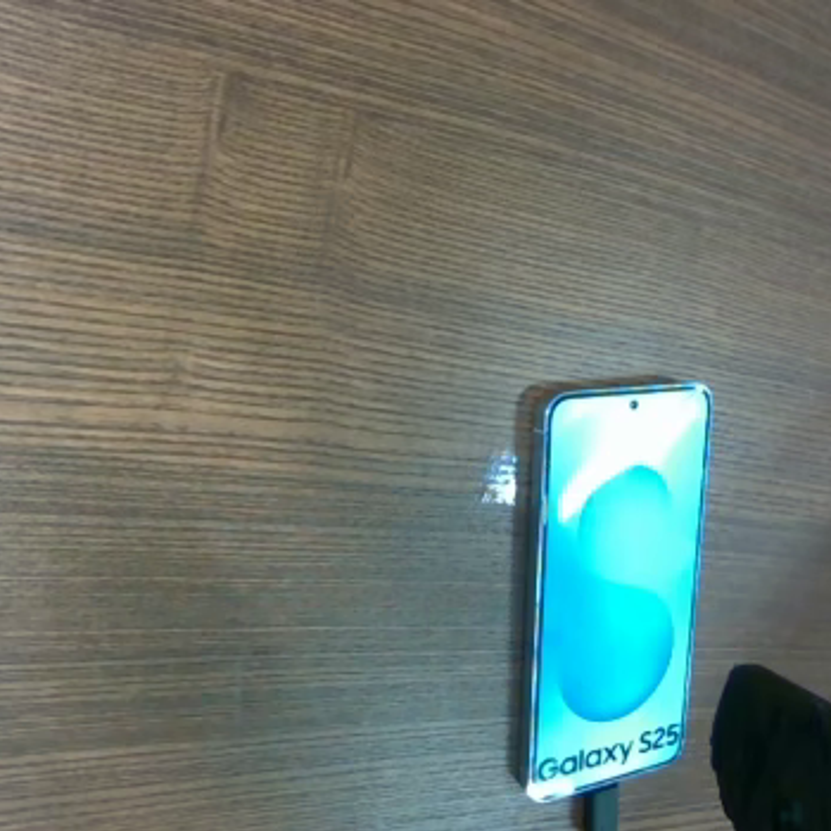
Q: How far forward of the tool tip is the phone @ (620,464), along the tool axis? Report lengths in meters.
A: 0.156
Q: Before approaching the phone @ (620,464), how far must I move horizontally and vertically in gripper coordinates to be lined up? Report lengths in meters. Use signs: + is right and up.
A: (0.090, -0.052)
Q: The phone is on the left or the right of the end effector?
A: right
